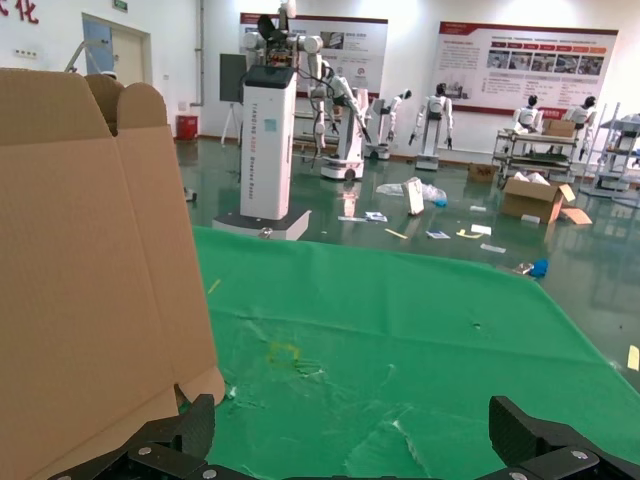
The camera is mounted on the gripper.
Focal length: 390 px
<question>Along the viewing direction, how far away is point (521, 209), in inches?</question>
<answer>I'd estimate 163.3in.</answer>
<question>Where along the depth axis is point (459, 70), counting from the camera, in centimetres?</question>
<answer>Somewhere near 581.9cm.</answer>
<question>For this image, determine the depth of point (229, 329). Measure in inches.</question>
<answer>Roughly 19.9in from the viewpoint.</answer>
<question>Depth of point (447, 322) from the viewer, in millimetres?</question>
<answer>Somewhere near 563mm.</answer>
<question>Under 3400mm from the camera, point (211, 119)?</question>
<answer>no</answer>
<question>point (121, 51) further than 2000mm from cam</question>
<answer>yes</answer>
